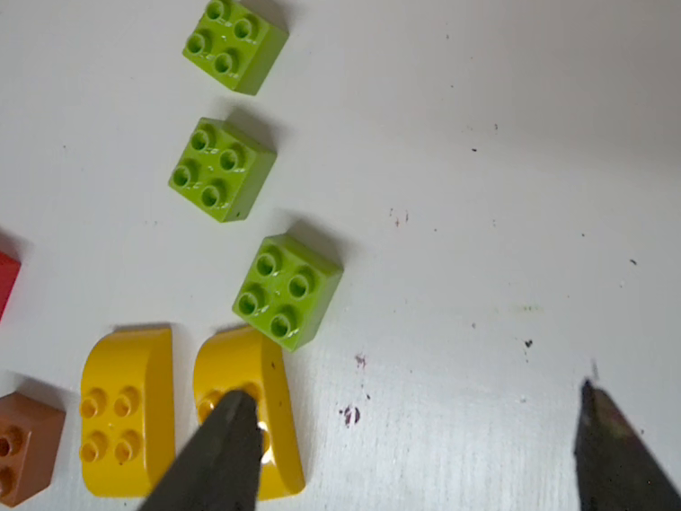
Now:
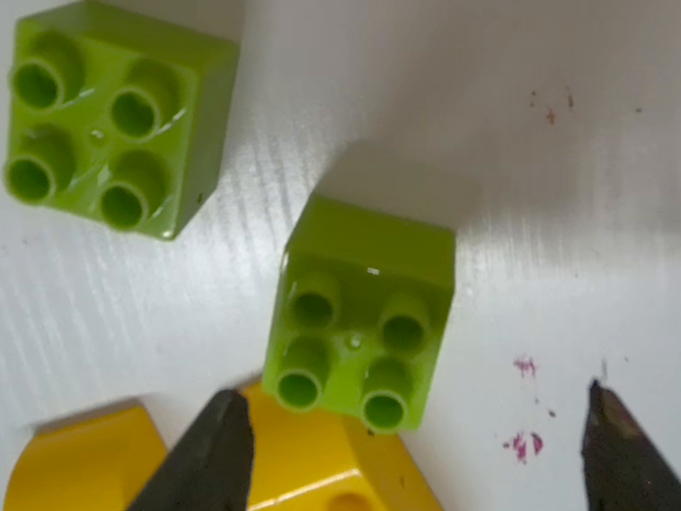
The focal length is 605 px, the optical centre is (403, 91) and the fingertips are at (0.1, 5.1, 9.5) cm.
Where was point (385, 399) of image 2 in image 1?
[281, 323]
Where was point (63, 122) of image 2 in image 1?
[200, 159]
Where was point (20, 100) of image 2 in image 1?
[190, 144]
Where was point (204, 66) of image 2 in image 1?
[259, 153]
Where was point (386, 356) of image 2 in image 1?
[289, 302]
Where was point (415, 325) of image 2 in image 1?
[302, 287]
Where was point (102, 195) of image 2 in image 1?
[203, 193]
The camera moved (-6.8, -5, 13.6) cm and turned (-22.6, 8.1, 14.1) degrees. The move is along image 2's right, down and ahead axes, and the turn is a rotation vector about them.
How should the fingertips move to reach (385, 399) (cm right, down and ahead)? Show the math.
In image 1: (281, 323)
Lens distortion: small
Corrected for the turn = (281, 323) rotated by (22.6, -8.1, -14.1) degrees = (232, 111)
Shift in y = 111 - 399 = -288 px
Pixels from centre = 111 - 91 = 20 px
Depth = (focal length · move down - pixels from centre · move ahead) / shift = (605 · (-5) - 20 · 13.6) / (-288) = (-3025 - 272) / (-288) = -3297 / (-288) = 11.4 cm
Right of the camera ≈ -0.3 cm
Down from the camera ≈ 5.4 cm
From the fingertips = (right, down, depth) - fingertips = (-0.3, 5.4, 11.4) - (0.1, 5.1, 9.5) = (-0.4, 0.3, 1.9) cm
Is that point where the fingertips would close? no
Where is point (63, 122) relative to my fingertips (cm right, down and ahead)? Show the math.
In image 1: (200, 159)
Lens distortion: small
Corrected for the turn = (200, 159) rotated by (22.6, -8.1, -14.1) degrees = (89, -22)
Shift in y = -22 - 122 = -144 px
Pixels from centre = -22 - 91 = -113 px
Depth = (focal length · move down - pixels from centre · move ahead) / shift = (605 · (-5) - (-113) · 13.6) / (-144) = (-3025 - (-1536.8)) / (-144) = -1488.2 / (-144) = 10.3 cm
Right of the camera = (x - centre x) · depth / focal length = (63 - 403) · 10.3 / 605 = -5.8 cm
Down from the camera = (y - centre y) · depth / focal length = (122 - 91) · 10.3 / 605 = 0.5 cm
From the fingertips = (right, down, depth) - fingertips = (-5.8, 0.5, 10.3) - (0.1, 5.1, 9.5) = (-5.9, -4.6, 0.8) cm
Is that point where the fingertips would close? no
